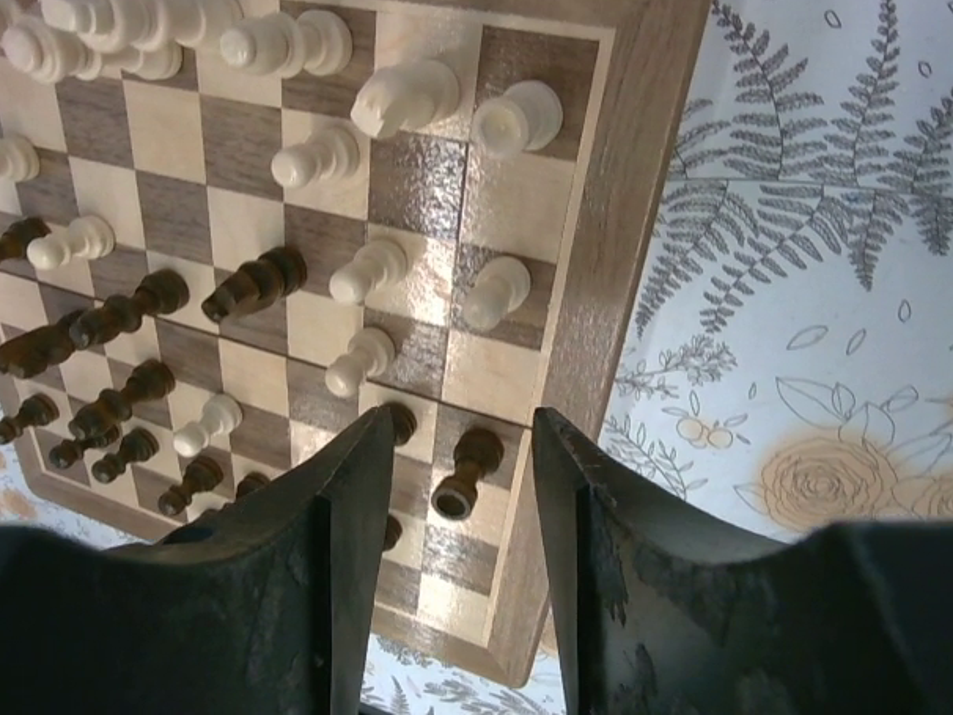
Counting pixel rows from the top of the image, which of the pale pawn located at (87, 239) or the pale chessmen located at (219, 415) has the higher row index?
the pale chessmen

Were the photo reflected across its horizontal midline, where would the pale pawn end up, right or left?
left

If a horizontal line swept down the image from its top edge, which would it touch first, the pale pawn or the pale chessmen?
the pale pawn

